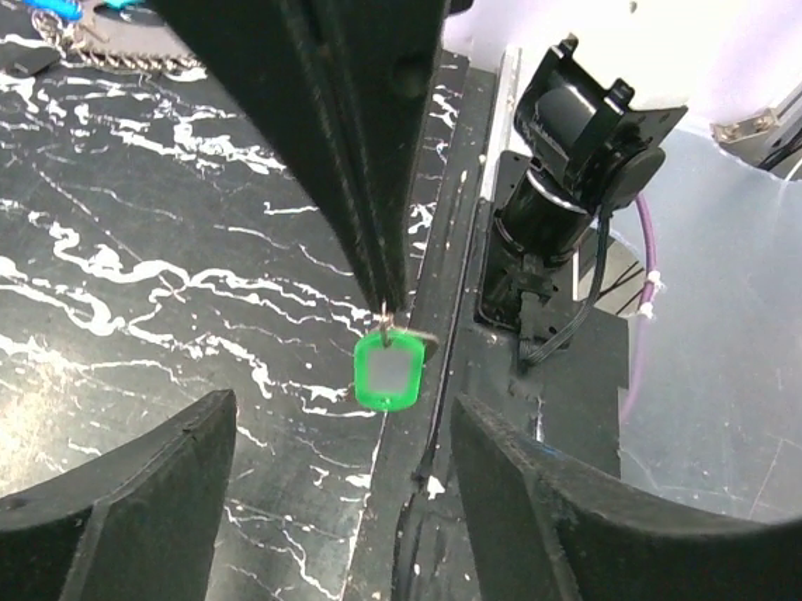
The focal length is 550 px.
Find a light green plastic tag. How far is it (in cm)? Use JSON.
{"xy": [385, 370], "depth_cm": 17.2}
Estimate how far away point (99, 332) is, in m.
0.325
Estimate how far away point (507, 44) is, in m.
0.602
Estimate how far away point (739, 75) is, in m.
0.566
